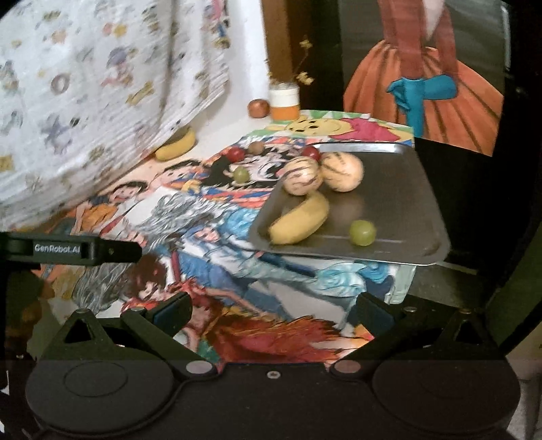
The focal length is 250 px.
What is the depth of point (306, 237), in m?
0.246
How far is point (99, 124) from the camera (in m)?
0.336
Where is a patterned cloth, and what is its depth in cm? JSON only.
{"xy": [262, 306], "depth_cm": 20.2}
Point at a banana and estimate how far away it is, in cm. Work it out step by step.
Pixel: (304, 220)
Endpoints: (291, 211), (310, 235)
Size in the image = sqrt((310 - 291)**2 + (235 - 211)**2) = 31 px
Real size ~ 3.0 cm
Depth = focal length * real size / size in the image = 250 * 3.0 / 31 = 24.2 cm
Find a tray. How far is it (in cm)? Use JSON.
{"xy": [394, 196], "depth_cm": 29.6}
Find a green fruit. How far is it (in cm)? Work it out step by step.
Pixel: (362, 229)
Endpoints: (349, 233), (376, 233)
Size in the image = 376 - 349 = 27 px
Real size ~ 2.6 cm
Depth = focal length * real size / size in the image = 250 * 2.6 / 27 = 24.1 cm
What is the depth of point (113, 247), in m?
0.167
